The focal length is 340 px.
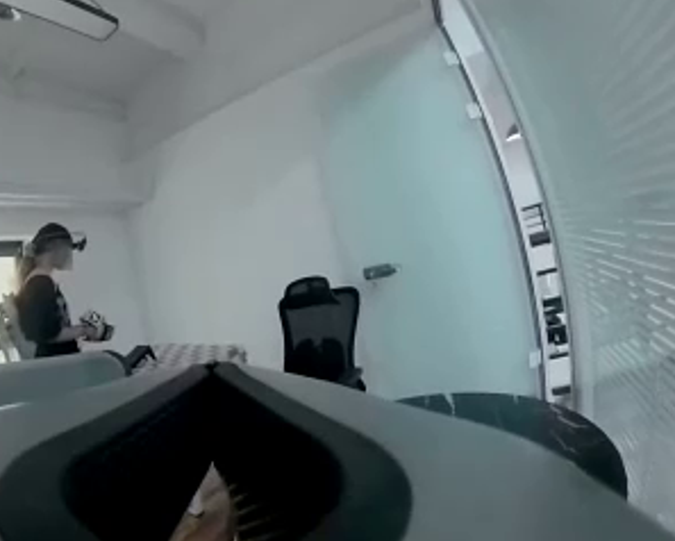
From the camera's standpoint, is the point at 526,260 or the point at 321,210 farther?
the point at 321,210

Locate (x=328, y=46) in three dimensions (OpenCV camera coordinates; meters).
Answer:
(0.026, -1.570, 2.166)

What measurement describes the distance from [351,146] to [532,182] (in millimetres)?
1140

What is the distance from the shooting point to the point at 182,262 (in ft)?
9.25

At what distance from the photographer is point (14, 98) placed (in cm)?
176.0

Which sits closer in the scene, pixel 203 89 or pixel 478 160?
pixel 478 160

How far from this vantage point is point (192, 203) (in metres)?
2.71

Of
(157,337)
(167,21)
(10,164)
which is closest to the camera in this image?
(10,164)

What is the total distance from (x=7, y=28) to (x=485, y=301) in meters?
3.81

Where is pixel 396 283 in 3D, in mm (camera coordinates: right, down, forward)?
(361, 79, 2218)

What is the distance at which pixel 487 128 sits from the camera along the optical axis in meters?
1.95

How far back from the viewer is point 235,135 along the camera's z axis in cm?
248.6

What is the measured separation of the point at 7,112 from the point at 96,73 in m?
0.96

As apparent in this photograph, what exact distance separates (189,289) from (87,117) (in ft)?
6.57

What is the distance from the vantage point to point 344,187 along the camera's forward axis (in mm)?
2251

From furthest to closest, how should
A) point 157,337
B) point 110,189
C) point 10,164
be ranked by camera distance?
point 157,337 > point 110,189 > point 10,164

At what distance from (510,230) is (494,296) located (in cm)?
37.3

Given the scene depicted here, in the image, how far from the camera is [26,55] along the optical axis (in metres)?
1.65

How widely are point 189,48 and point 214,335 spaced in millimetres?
2547

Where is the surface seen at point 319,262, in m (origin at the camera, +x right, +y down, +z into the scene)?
(-0.119, -0.052, 2.377)

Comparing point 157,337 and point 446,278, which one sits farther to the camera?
point 157,337

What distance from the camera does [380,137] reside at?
84.00 inches

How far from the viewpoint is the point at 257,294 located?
257.7cm
